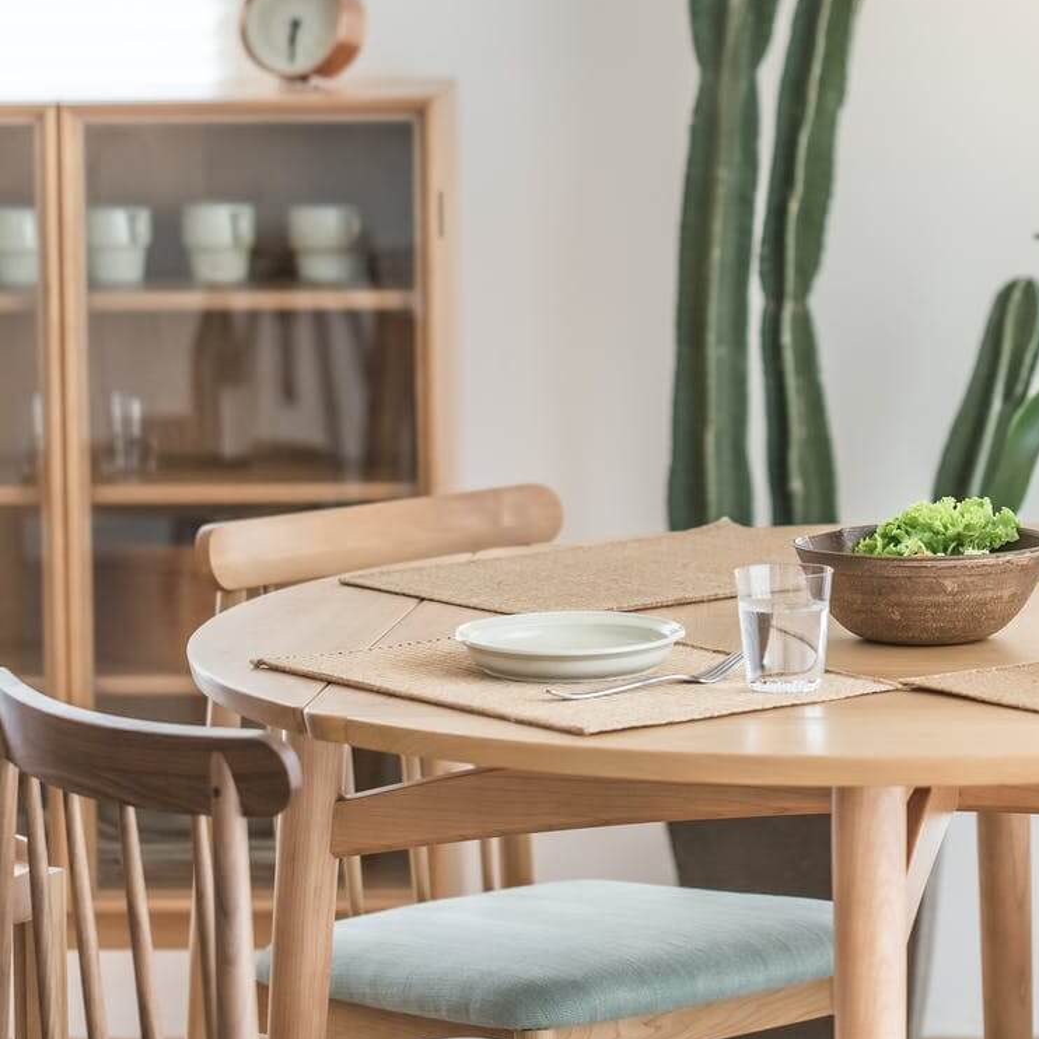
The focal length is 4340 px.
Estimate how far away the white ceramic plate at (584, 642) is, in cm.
338.4
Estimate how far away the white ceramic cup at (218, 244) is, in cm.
613.2
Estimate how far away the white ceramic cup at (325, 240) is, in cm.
612.1
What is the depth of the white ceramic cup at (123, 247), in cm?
609.4
